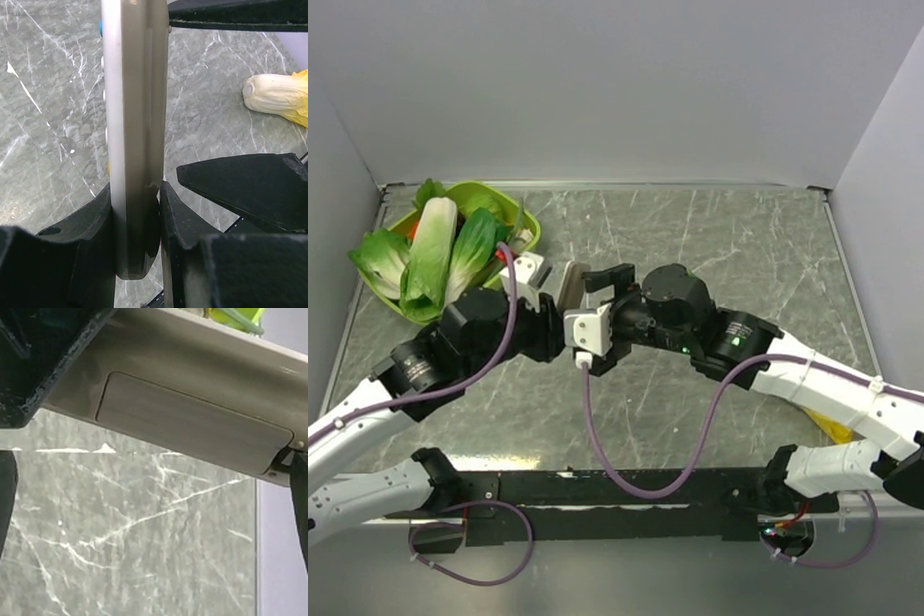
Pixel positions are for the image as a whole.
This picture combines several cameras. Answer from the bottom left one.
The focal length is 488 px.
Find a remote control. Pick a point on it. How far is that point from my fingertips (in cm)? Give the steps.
Where the fingertips would meet: pixel (149, 466), depth ≈ 14.9 cm
Remote control: pixel (256, 390), depth ≈ 13.6 cm
Forward = object depth - fingertip depth = 13.6 - 14.9 = -1.3 cm
Right of the fingertips ≈ 3.0 cm
Down from the fingertips ≈ -2.3 cm
Straight-line distance = √(forward² + right² + down²) = √((-1.3)² + 3.0² + (-2.3)²) = 4.0 cm
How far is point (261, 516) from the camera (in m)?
0.740
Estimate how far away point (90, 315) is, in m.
0.105
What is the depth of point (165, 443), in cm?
15.0
